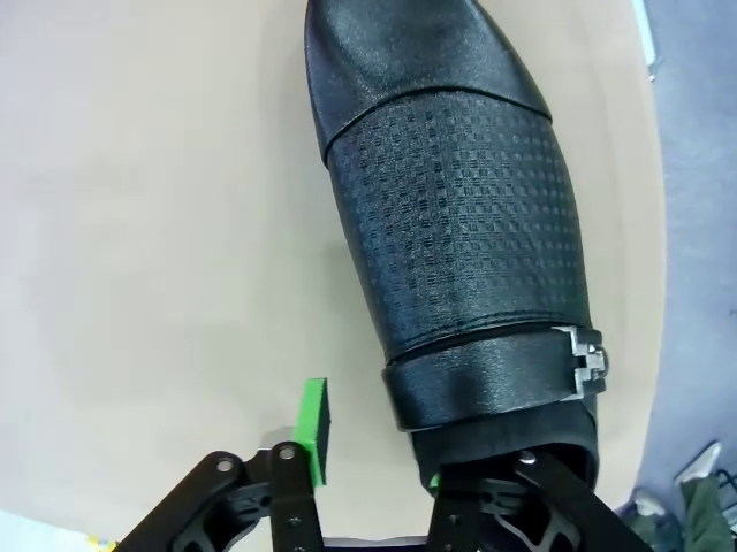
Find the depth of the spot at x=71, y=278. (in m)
0.214
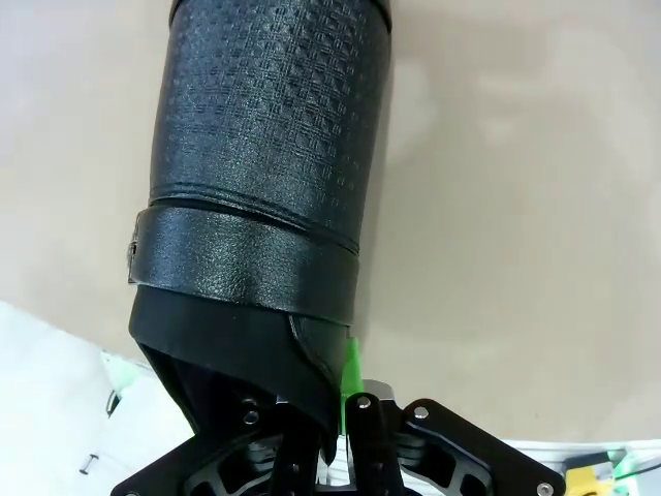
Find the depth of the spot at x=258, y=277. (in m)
0.086
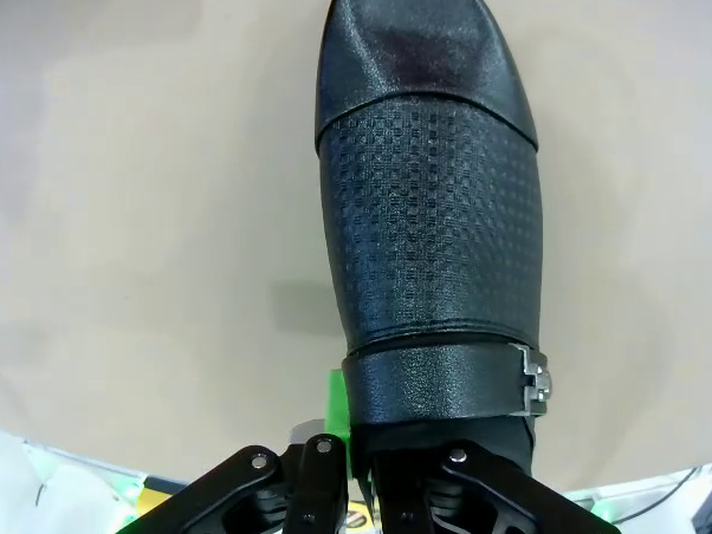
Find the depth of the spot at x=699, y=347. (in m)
0.208
